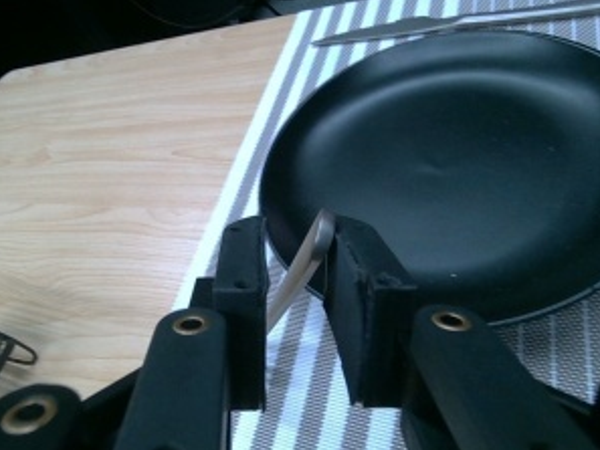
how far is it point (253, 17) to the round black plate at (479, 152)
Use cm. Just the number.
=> 158.6
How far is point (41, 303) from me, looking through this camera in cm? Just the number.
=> 32.8
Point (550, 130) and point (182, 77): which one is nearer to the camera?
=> point (550, 130)
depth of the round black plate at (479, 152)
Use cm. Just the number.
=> 26.6
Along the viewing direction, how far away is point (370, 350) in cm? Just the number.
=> 7.9
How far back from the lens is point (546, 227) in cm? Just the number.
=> 23.0
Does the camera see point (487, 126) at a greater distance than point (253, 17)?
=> no
